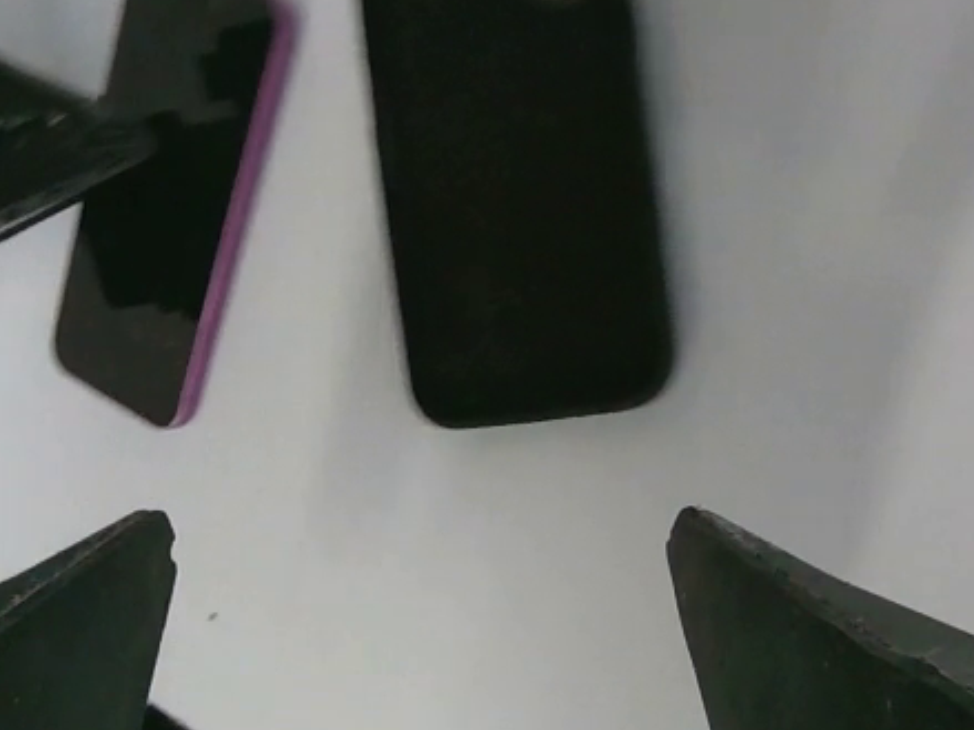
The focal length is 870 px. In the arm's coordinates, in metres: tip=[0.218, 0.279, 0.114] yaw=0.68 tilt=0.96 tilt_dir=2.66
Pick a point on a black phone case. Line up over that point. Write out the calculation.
Black phone case: pixel (509, 105)
Spot straight below the gripper: (598, 462)
Gap right in the image ≈ -0.022 m
Gap up in the image ≈ 0.098 m
Image right, in the arm's axes = (cos(yaw), sin(yaw)) = (cos(0.68), sin(0.68)) = (0.778, 0.629)
Image up, in the arm's axes = (-sin(yaw), cos(yaw)) = (-0.629, 0.778)
Move = gap right * image right + gap up * image up = -0.022 * (0.778, 0.629) + 0.098 * (-0.629, 0.778) = (-0.079, 0.062) m
New position = tip + move = (0.218, 0.279) + (-0.079, 0.062) = (0.139, 0.341) m
Length of the move = sqrt((-0.079)^2 + 0.062^2) = 0.100 m
Lined up to begin with (within 0.02 m)? 0.100 >= 0.02, so no
